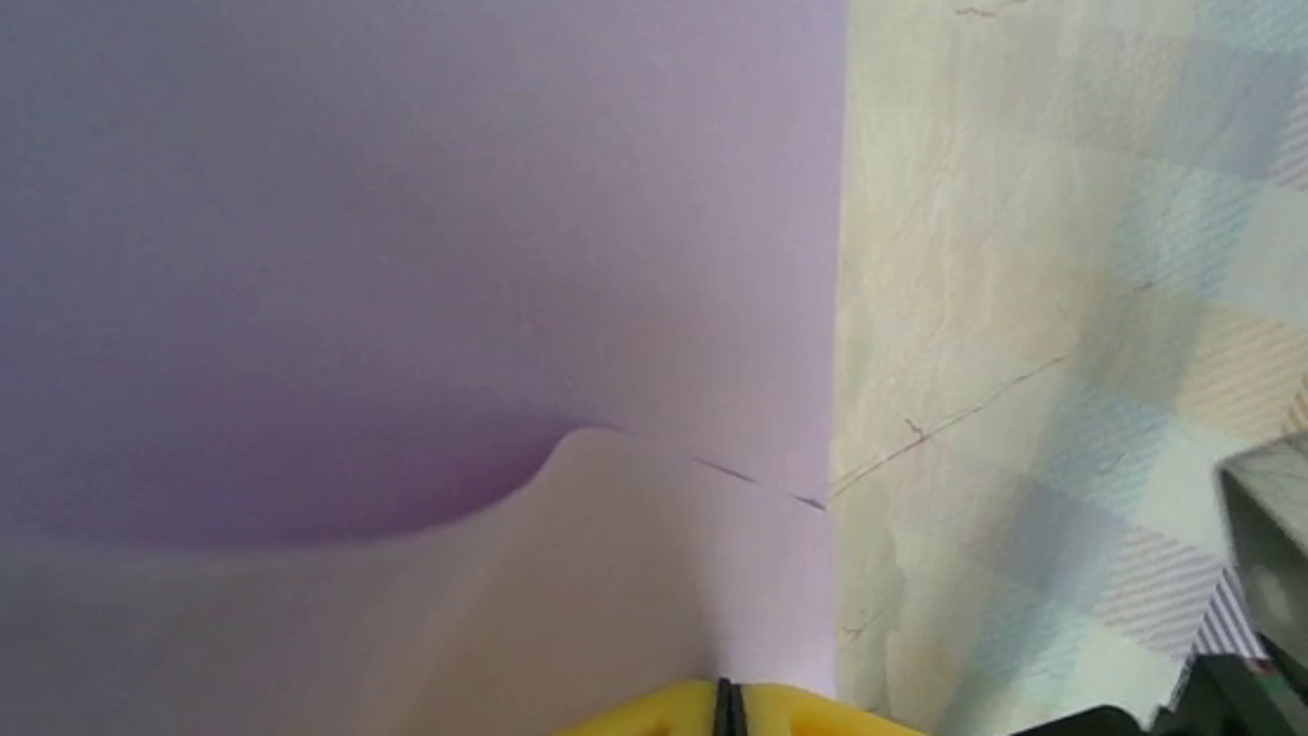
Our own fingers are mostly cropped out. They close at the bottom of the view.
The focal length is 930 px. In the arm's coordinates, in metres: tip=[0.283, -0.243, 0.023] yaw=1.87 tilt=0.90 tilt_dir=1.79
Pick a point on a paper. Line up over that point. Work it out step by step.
Paper: at (197, 713)
Where the gripper would land: (677, 697)
Gap right in the image ≈ -0.038 m
Gap up in the image ≈ 0.025 m
Image right, in the arm's axes = (cos(yaw), sin(yaw)) = (cos(1.87), sin(1.87)) = (-0.295, 0.956)
Image up, in the arm's axes = (-sin(yaw), cos(yaw)) = (-0.956, -0.295)
Move = gap right · image right + gap up · image up = -0.038 · (-0.295, 0.956) + 0.025 · (-0.956, -0.295) = (-0.013, -0.044) m
Goal = tip + move = (0.283, -0.243) + (-0.013, -0.044) = (0.270, -0.287) m
Distance to move = √((-0.013)² + (-0.044)²) = 0.046 m
Lined up before moving (within 0.02 m)? 0.046 ≥ 0.02, so no
